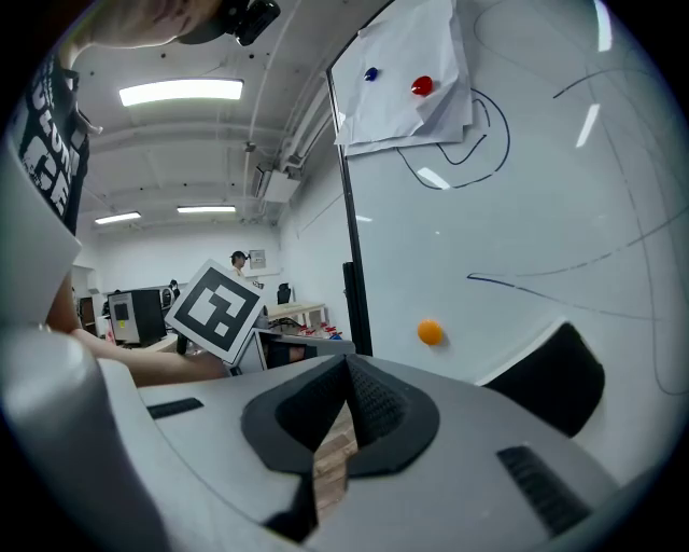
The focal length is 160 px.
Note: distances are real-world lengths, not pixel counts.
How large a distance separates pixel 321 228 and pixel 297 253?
1179 millimetres

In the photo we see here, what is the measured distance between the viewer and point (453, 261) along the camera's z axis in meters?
0.143

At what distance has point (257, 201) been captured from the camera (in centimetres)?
348.7

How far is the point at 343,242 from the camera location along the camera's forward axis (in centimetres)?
197.0

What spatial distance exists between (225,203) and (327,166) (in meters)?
2.634

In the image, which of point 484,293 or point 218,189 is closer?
point 484,293

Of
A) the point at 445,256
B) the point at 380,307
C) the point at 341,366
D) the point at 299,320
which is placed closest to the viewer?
the point at 341,366

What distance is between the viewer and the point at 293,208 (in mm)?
3356

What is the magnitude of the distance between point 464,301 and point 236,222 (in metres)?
4.955

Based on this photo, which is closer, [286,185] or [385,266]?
[385,266]

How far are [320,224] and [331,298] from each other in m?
1.140

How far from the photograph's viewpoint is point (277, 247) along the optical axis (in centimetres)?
430.3

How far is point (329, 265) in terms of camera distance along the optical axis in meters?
2.311

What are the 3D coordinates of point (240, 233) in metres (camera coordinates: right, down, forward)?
(-2.820, -1.114, 3.811)

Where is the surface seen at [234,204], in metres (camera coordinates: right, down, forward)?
(-2.596, -1.639, 3.142)

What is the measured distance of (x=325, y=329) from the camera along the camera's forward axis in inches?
78.95

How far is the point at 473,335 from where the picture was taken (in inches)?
5.09
